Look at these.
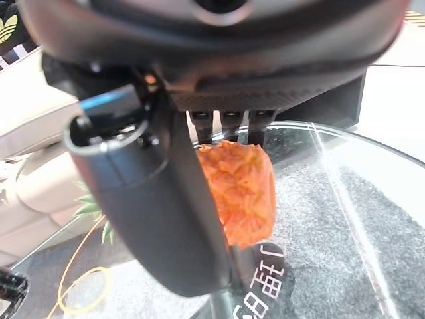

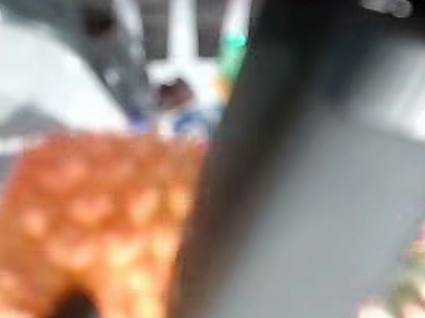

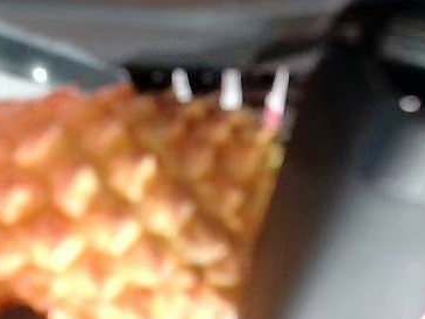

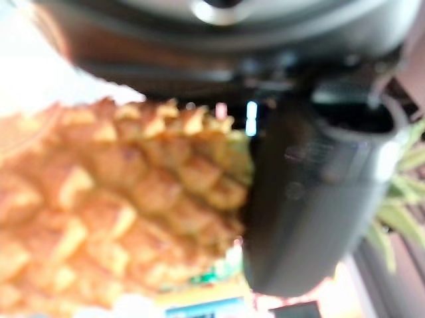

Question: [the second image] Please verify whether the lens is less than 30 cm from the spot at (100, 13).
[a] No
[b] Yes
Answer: [b] Yes

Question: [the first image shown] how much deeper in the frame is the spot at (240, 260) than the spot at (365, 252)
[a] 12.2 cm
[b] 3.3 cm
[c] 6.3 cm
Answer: [b] 3.3 cm

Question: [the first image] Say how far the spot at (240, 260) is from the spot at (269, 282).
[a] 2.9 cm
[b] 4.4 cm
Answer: [a] 2.9 cm

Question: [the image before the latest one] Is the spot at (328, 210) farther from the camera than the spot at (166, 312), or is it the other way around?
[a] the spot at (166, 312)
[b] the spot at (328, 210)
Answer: [a] the spot at (166, 312)

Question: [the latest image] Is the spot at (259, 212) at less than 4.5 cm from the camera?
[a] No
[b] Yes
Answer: [a] No

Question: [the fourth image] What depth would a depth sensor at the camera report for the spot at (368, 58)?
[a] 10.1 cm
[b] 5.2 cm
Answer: [b] 5.2 cm

